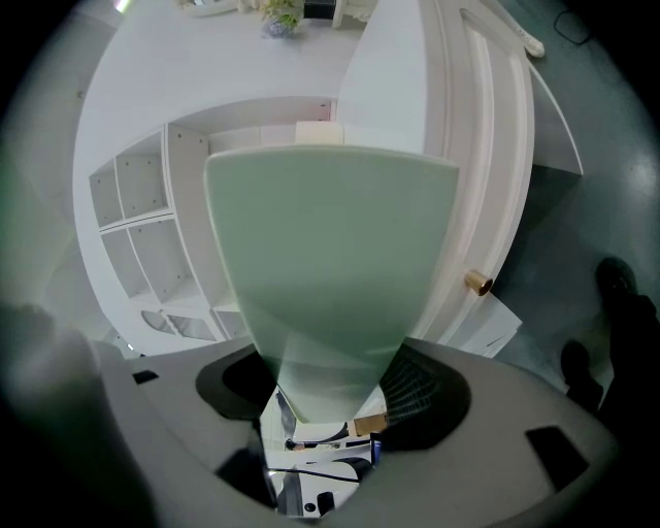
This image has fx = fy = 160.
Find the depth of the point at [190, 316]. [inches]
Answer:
21.5
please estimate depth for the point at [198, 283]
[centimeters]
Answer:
48.7
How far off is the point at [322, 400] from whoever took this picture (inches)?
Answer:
3.3
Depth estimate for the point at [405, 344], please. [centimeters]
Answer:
6.8
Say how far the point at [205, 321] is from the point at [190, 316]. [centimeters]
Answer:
8.1
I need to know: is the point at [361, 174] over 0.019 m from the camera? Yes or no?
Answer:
Yes
